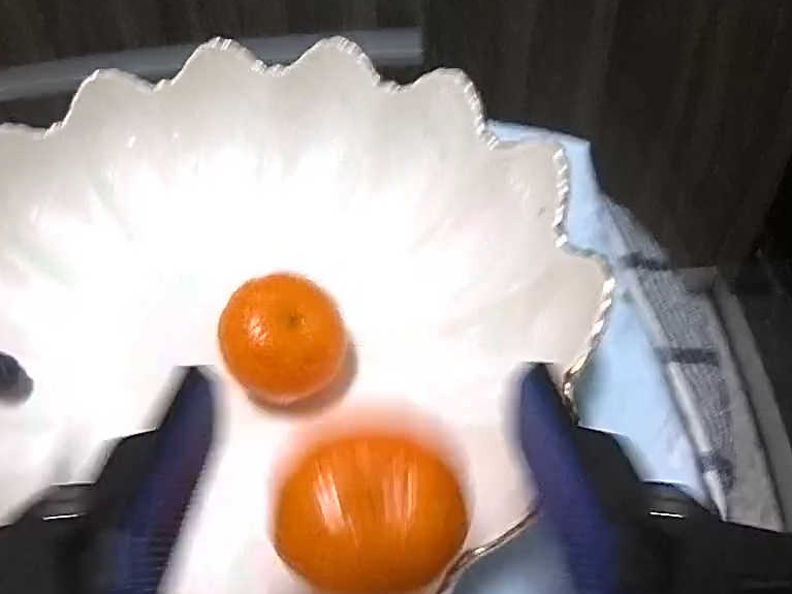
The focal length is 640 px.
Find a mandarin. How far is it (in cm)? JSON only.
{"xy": [283, 339], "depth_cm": 21.4}
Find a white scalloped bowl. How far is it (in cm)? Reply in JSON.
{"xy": [94, 250], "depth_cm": 29.4}
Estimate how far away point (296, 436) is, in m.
0.225
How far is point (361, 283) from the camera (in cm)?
27.6
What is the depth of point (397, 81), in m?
0.586
